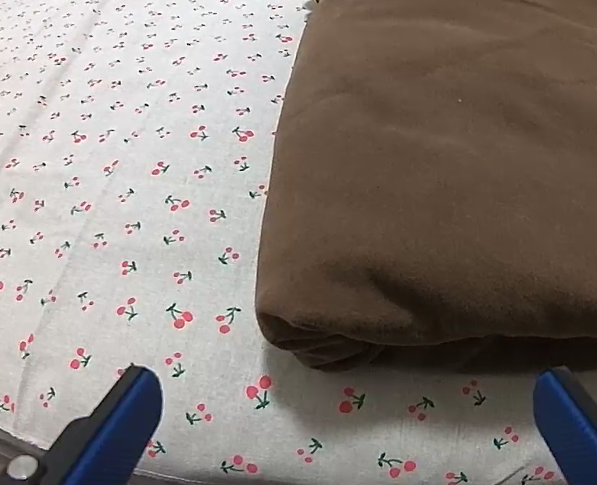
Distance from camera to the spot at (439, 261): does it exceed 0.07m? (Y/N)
Y
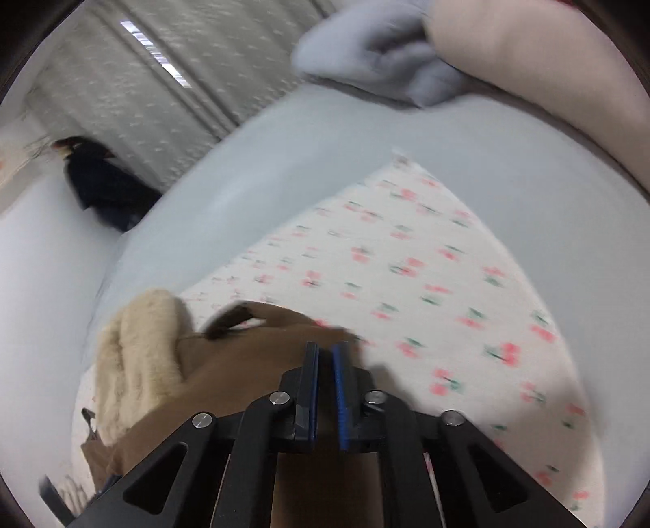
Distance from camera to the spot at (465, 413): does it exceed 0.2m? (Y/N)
N
